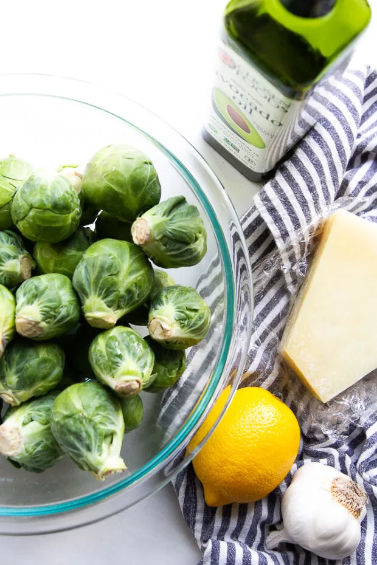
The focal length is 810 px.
The garlic bulb at x=321, y=513 has a depth from the camera of 54 cm.
The brussels sprout at x=90, y=428 and the point at x=311, y=338 are 21 cm apart.
In the comparison between the yellow lemon at x=245, y=447 and the brussels sprout stem at x=110, y=468, the closer to the camera is the brussels sprout stem.
The brussels sprout at x=90, y=428 lies at roughly 42 cm from the camera.
Of the two, the point at x=332, y=467 and the point at x=102, y=382, the one nearest the camera is the point at x=102, y=382.
The camera sees the point at x=311, y=338 at a depth of 57 cm.
Judging by eye, the point at x=174, y=40 is 60 cm from the camera.
